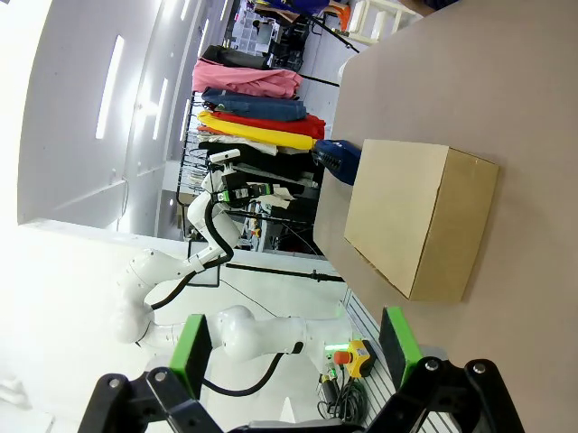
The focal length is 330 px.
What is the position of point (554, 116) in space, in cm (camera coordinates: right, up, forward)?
(27.7, 11.2, 25.0)

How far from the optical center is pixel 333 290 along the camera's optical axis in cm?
132.6

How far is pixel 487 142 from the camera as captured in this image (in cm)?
35.9

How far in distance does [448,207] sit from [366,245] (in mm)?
178

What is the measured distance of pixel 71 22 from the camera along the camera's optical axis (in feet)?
5.68

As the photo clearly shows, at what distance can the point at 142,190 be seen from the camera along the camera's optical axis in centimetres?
491.3

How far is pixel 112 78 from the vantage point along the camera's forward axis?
2.84 metres

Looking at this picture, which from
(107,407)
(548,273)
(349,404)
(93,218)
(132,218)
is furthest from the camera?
(132,218)

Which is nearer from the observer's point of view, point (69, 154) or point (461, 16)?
point (461, 16)

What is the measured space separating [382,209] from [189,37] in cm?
657.1

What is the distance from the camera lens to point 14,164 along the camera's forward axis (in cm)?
158.2

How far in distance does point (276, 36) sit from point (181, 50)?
2025mm

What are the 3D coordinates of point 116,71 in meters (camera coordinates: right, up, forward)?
(-1.834, 1.601, 2.865)

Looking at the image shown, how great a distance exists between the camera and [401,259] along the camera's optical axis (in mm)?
389

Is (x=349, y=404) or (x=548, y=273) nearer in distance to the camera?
(x=548, y=273)

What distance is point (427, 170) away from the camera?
356 millimetres

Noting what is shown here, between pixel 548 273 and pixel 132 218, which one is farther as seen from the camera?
pixel 132 218

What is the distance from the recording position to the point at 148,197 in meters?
5.32

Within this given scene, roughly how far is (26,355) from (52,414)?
351mm

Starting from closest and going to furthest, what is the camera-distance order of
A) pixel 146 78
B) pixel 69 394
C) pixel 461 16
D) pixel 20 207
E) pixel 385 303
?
pixel 461 16
pixel 385 303
pixel 69 394
pixel 20 207
pixel 146 78

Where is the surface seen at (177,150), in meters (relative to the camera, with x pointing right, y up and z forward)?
(-2.341, 1.524, 6.455)

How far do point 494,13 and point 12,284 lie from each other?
218.8 centimetres

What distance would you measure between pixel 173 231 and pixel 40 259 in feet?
18.27
